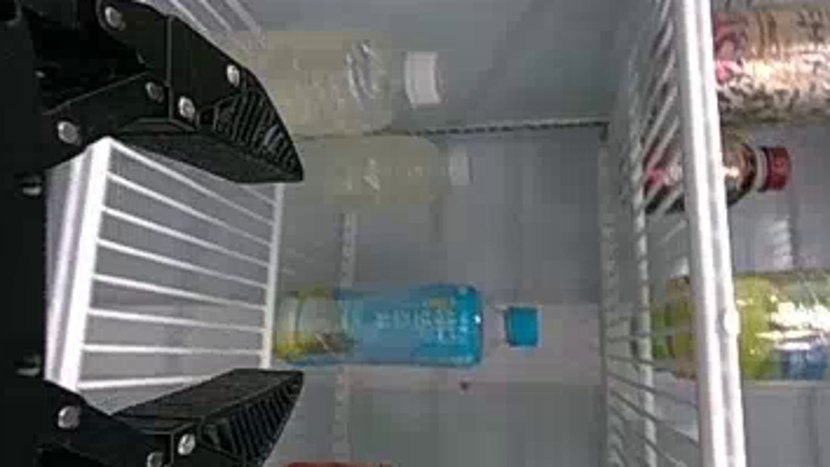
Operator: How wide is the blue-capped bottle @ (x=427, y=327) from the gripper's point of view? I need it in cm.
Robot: The blue-capped bottle @ (x=427, y=327) measures 5.5 cm across.
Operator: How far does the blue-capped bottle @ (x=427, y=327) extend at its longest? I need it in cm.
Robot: The longest visible dimension of the blue-capped bottle @ (x=427, y=327) is 20.3 cm.
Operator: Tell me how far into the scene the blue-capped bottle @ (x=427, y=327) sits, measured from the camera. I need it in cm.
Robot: From the viewpoint of this photo, the blue-capped bottle @ (x=427, y=327) is 37.5 cm away.
